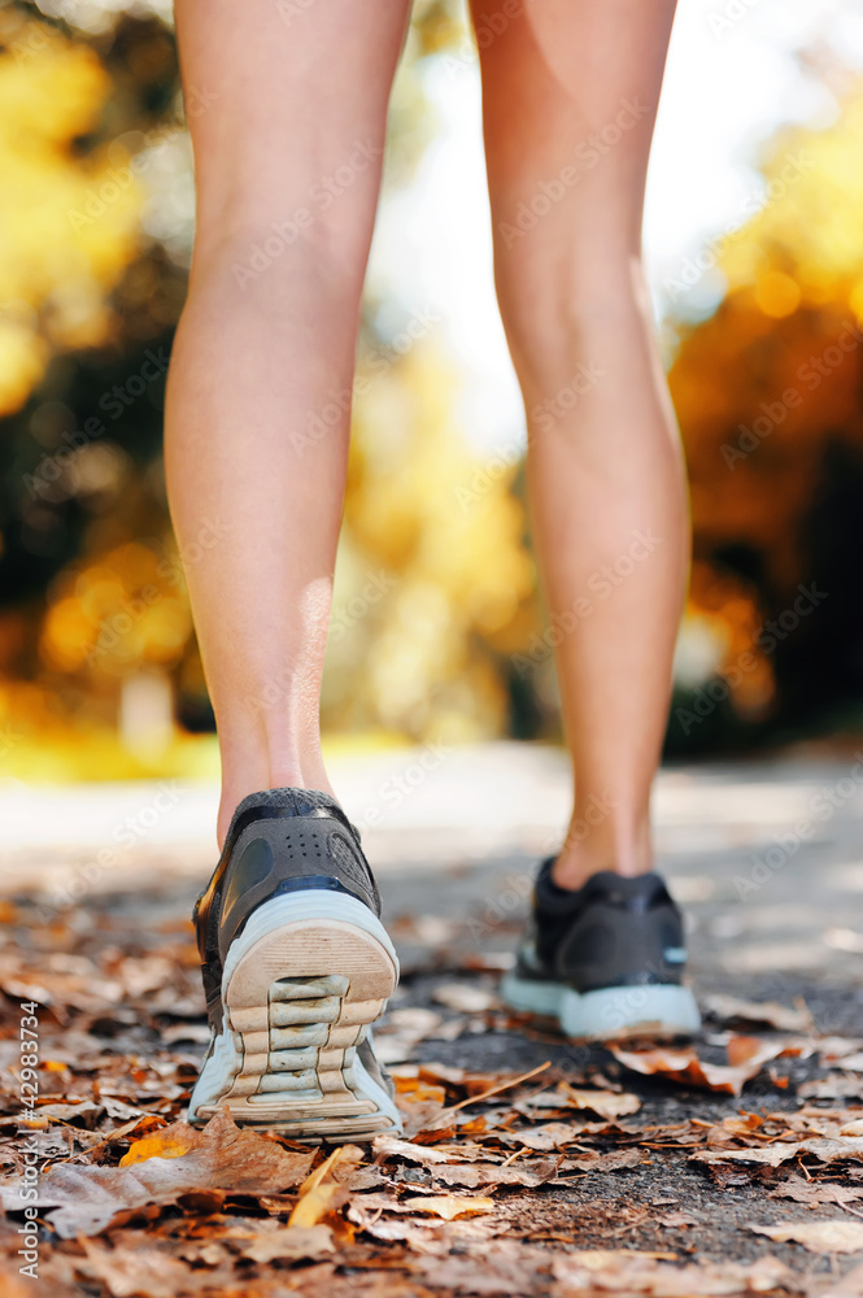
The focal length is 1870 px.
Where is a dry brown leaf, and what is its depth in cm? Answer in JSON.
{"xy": [701, 1070], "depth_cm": 109.8}
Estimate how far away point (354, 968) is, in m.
0.90
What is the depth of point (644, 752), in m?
1.25
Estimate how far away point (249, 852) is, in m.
0.93
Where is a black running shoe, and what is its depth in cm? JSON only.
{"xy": [295, 974], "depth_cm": 89.3}
